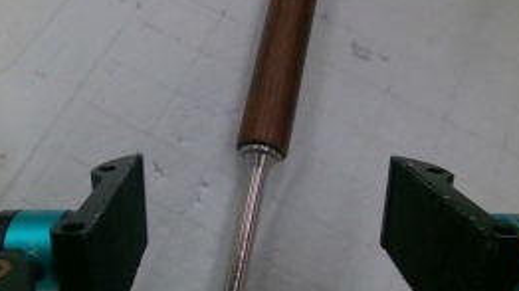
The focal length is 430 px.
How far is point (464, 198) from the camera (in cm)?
7.9
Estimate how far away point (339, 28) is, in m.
0.172
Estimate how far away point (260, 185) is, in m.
0.142
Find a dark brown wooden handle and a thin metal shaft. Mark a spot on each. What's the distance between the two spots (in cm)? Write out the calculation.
Dark brown wooden handle: pixel (280, 58), depth: about 14.7 cm
Thin metal shaft: pixel (260, 157), depth: about 13.9 cm
Offset across the image: about 3.5 cm
Depth offset = 14.7 - 13.9 = 0.8 cm
Straight-line distance = sqrt(offset across the image^2 + depth offset^2) = sqrt(3.5^2 + 0.8^2) = 3.6 cm
